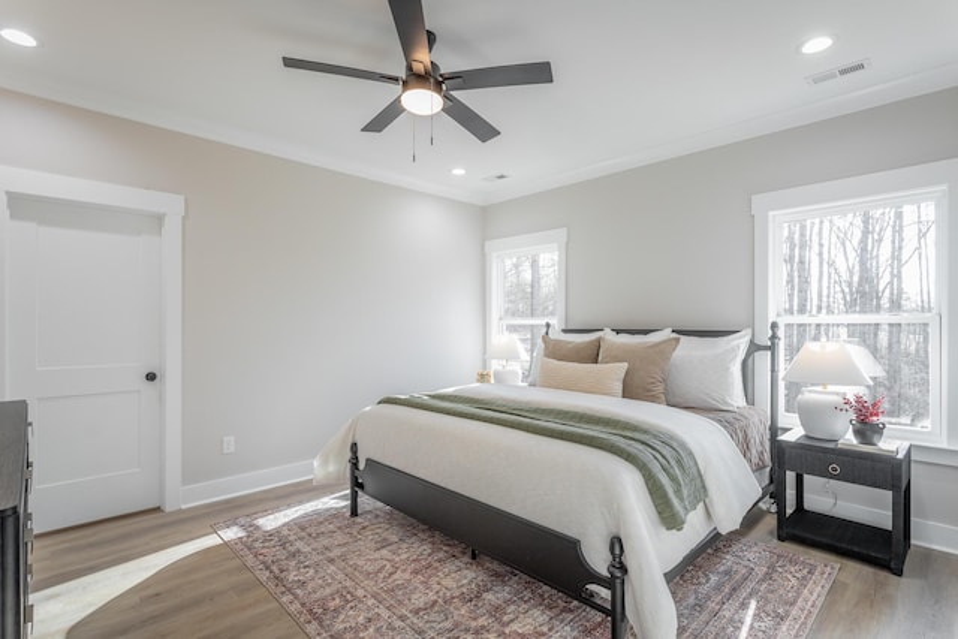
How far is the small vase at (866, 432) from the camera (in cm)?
264.1
